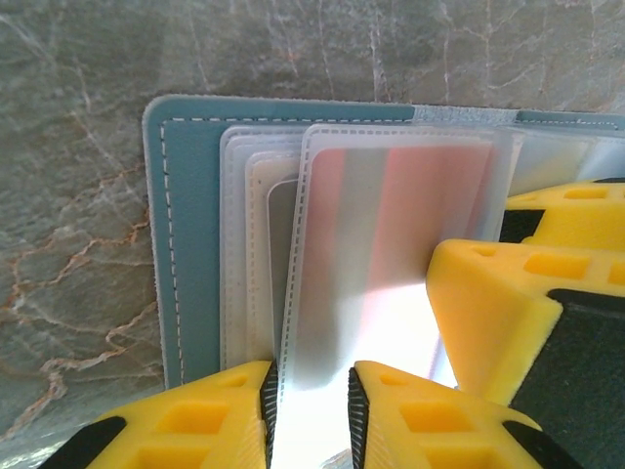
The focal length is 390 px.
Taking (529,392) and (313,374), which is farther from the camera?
(313,374)

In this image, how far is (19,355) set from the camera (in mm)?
71

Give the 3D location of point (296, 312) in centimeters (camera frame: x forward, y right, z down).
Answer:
(9.0, -0.3, 1.8)

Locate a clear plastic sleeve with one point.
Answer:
(391, 225)

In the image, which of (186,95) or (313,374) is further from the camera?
(313,374)

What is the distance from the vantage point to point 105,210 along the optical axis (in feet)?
0.224

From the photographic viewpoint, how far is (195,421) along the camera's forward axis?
2.81 inches

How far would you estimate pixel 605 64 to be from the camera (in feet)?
0.407

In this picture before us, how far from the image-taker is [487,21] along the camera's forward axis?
9.4 cm

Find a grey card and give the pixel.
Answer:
[278,254]

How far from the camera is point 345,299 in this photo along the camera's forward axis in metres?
0.096

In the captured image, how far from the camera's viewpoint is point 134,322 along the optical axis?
79 mm

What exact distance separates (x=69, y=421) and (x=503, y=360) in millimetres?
89

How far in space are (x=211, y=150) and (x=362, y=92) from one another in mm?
36

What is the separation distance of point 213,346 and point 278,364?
1.7 cm

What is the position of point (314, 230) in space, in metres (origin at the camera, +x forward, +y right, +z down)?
(0.084, 0.002, -0.001)

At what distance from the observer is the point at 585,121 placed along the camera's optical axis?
131 millimetres

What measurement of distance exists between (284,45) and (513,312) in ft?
0.210
